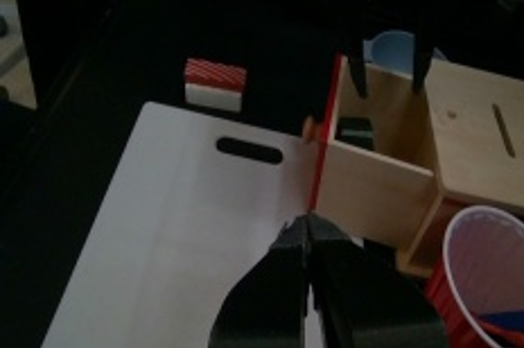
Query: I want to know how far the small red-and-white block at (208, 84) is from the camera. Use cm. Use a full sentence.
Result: From where the picture was taken, the small red-and-white block at (208, 84) is about 39.8 cm away.
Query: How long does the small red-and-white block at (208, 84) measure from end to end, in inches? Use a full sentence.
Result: End to end, the small red-and-white block at (208, 84) spans about 2.5 in.
